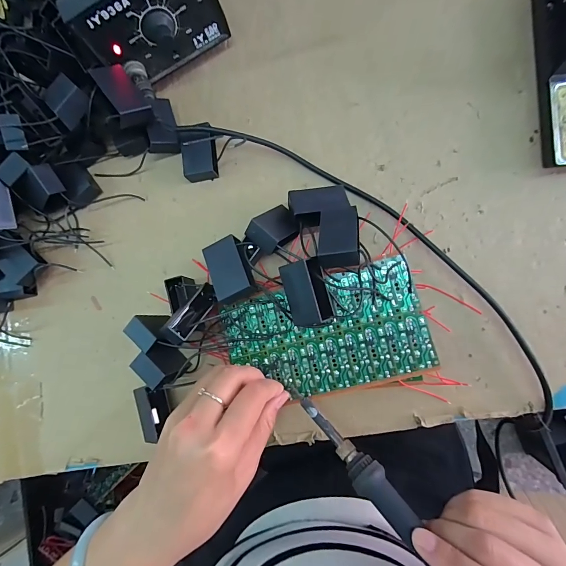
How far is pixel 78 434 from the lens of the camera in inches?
12.51

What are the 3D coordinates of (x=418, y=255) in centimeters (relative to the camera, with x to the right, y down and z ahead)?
(11.6, -2.4, 28.1)

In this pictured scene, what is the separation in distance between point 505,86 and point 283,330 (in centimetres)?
28.0

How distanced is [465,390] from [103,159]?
40.4cm

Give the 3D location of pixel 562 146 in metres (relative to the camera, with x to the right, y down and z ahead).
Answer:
(0.218, -0.106, 0.255)

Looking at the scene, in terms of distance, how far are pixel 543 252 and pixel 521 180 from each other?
62mm

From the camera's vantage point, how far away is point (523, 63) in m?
0.28

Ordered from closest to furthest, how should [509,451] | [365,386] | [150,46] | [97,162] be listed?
[365,386], [150,46], [97,162], [509,451]

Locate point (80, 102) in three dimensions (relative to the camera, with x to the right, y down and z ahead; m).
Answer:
(-0.171, -0.153, 0.278)

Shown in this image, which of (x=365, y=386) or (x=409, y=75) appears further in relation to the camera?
(x=409, y=75)

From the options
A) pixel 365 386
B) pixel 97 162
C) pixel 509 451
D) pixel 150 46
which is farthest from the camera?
pixel 509 451

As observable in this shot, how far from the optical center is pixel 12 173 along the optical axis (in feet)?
0.98

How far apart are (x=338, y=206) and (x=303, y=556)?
0.989 feet

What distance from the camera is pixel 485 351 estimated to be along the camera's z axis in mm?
267

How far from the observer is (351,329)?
0.861 ft

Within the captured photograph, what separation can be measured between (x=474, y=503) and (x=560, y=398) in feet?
0.41

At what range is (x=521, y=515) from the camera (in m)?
0.20

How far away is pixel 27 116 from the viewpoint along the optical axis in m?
0.28

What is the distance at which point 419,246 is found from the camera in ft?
0.93

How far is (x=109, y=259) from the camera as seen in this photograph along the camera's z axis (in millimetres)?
324

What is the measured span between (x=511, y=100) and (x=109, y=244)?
1.273ft

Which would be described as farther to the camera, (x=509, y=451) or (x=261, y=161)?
(x=509, y=451)
